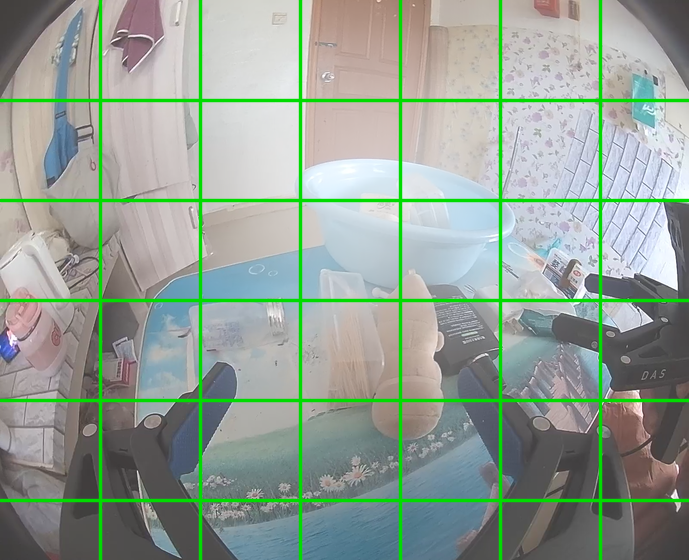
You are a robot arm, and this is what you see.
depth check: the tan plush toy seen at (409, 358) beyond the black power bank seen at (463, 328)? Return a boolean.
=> false
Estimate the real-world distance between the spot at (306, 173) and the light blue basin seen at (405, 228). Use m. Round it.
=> 0.16
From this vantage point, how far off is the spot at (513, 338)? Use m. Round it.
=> 0.23
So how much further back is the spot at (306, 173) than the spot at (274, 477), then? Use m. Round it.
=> 0.15
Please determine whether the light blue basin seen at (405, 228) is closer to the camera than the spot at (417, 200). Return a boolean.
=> true
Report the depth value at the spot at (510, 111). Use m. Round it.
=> 1.07
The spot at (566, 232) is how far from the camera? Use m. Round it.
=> 1.03
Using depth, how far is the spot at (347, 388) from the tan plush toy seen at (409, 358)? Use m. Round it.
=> 0.04
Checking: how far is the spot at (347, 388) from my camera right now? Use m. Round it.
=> 0.15
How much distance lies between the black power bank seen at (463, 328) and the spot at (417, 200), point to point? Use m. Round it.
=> 0.12
